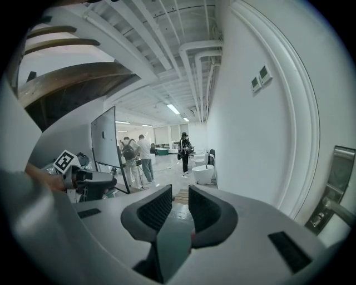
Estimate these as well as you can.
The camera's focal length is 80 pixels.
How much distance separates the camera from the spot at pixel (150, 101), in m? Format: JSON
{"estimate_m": 2.69}
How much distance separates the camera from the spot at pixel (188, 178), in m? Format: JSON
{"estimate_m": 2.81}
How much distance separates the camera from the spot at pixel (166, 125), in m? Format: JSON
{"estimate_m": 4.40}
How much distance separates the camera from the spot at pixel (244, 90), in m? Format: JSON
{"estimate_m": 0.51}
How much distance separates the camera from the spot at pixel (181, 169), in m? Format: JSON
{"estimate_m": 3.68}
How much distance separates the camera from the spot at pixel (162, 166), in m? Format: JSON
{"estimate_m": 4.17}
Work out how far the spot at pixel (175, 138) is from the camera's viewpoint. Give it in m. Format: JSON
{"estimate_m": 4.57}
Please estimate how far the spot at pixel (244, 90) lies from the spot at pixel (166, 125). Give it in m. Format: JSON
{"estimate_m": 4.12}
